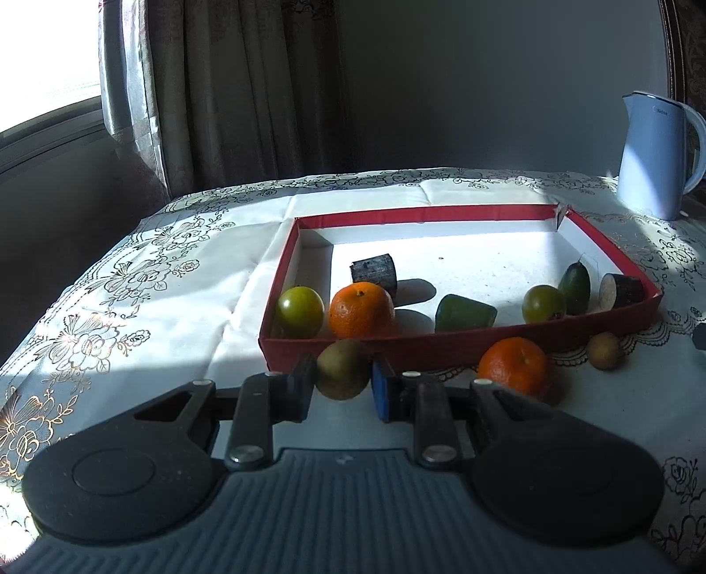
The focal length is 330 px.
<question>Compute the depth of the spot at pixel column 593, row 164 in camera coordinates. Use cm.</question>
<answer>roughly 101.5 centimeters</answer>
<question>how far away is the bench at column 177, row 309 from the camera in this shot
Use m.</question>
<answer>roughly 0.274 meters</answer>
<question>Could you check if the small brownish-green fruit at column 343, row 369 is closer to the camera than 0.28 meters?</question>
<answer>yes</answer>
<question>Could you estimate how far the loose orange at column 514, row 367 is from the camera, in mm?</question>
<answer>roughly 152 millimeters</answer>
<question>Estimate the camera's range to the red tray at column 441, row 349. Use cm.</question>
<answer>roughly 18.1 centimeters</answer>
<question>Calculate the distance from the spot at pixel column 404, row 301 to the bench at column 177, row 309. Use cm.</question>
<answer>roughly 20.2 centimeters</answer>
